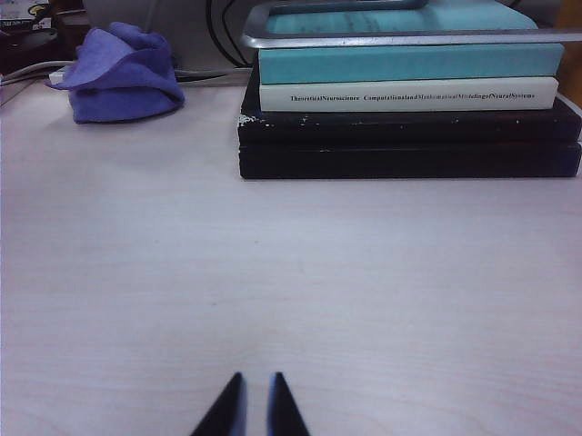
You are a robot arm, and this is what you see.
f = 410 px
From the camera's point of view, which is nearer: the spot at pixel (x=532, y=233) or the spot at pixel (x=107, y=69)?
the spot at pixel (x=532, y=233)

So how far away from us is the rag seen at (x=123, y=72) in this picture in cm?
44 centimetres, roughly.

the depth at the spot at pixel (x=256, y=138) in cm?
Roughly 36 centimetres.

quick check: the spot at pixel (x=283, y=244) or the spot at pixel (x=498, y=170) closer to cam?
It's the spot at pixel (x=283, y=244).

